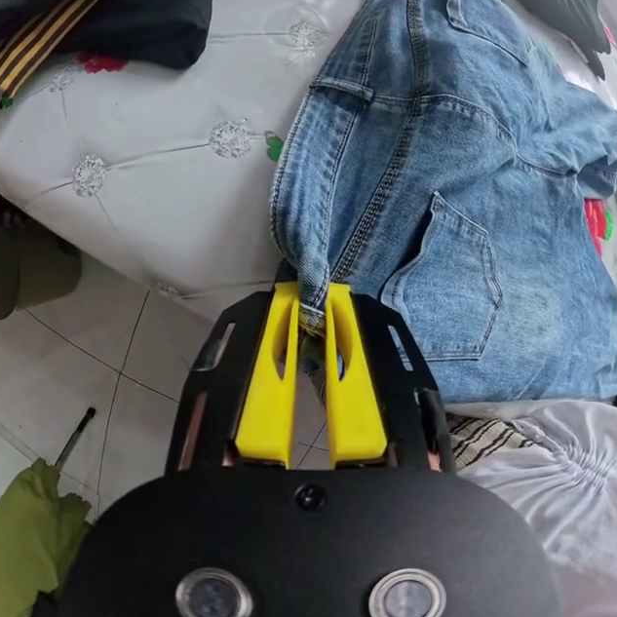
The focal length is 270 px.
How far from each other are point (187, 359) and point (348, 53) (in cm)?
106.4

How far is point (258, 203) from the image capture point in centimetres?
19.2

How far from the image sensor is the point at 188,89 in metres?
0.164

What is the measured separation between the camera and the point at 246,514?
0.152ft

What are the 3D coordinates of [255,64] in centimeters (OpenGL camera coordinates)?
(-4.7, 20.3, -17.1)

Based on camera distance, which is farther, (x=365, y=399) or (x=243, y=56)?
(x=243, y=56)

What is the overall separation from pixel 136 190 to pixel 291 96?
14.5 centimetres

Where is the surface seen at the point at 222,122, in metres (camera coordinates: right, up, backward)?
(-0.068, 0.143, -0.176)

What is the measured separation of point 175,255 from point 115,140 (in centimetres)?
11.0

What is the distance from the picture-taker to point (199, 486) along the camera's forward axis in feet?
0.165

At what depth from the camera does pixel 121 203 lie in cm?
17.1

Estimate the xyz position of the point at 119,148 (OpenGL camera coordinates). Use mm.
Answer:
(-151, 121, -161)

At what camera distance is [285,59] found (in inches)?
6.88

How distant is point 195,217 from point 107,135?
4.28 inches

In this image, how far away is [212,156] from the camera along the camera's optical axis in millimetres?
179

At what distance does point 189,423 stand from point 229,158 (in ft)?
0.609

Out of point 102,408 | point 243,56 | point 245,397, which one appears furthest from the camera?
point 102,408

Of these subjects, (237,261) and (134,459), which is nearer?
(237,261)

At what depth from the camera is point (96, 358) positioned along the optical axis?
0.906m

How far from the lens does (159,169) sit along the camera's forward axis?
0.565ft

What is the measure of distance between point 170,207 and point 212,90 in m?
0.103

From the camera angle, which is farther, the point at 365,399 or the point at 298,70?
the point at 298,70

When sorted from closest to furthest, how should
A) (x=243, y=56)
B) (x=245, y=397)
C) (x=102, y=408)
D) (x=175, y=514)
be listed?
(x=175, y=514), (x=245, y=397), (x=243, y=56), (x=102, y=408)
